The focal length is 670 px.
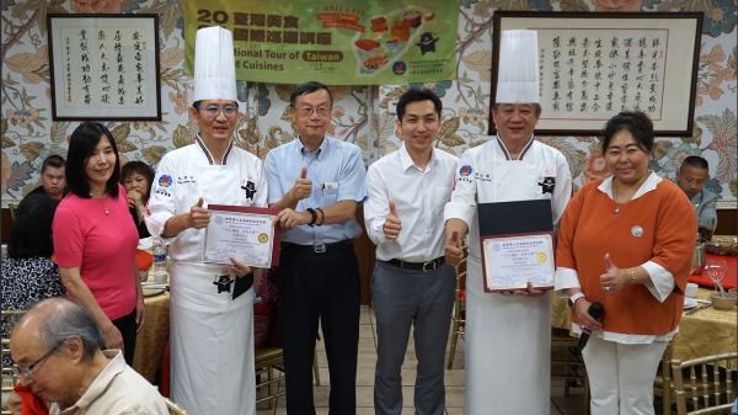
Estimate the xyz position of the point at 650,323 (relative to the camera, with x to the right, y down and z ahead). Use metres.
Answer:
(0.92, 0.38, 2.20)

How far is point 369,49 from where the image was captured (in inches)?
189

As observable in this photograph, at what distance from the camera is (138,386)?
154 centimetres

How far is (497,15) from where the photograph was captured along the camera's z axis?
15.5 ft

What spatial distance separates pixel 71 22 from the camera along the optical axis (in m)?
4.76

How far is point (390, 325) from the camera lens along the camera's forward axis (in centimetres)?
271

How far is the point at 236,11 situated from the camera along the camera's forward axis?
465cm

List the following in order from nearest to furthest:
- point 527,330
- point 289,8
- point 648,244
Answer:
point 648,244
point 527,330
point 289,8

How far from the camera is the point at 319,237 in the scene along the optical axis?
2.69 m

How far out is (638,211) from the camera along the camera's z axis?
2186 millimetres

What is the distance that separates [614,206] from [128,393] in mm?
1593

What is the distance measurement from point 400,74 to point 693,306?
2704 millimetres

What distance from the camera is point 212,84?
8.68 feet

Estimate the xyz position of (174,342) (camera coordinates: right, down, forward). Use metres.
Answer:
(-0.76, 0.53, 2.63)

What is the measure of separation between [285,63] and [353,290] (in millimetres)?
2489

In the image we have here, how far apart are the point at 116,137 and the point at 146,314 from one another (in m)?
2.51

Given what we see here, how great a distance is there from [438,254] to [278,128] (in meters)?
2.68

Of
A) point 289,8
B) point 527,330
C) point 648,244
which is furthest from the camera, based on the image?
point 289,8

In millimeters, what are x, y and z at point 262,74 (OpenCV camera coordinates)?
(-756, -943, 4777)

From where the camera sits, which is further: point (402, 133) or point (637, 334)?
point (402, 133)

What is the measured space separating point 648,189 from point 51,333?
1.79 m

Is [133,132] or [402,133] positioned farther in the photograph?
[133,132]

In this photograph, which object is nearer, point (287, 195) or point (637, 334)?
point (637, 334)
